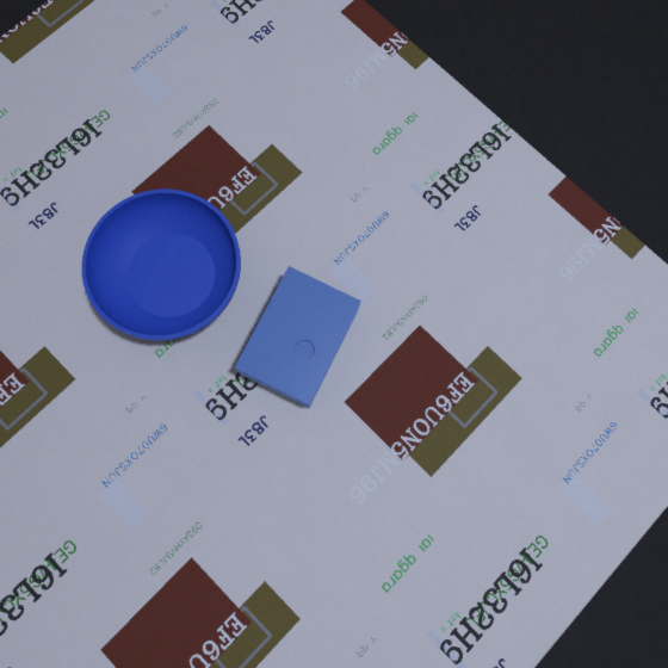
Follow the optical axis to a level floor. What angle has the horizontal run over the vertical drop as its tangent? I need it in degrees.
Approx. 12 degrees
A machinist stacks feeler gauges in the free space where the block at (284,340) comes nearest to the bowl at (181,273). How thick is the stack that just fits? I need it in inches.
Approx. 1.3 in
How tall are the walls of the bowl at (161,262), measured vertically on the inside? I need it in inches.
Approx. 1.5 in
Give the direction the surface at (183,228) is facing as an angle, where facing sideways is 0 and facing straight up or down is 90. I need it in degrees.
Approx. 57 degrees
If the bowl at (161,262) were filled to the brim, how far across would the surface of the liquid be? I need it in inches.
Approx. 5.6 in
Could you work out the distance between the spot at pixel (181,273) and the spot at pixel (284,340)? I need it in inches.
Approx. 5.4 in
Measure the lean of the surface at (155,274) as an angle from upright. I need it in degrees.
Approx. 90 degrees
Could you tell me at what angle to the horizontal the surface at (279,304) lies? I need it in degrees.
Approx. 0 degrees
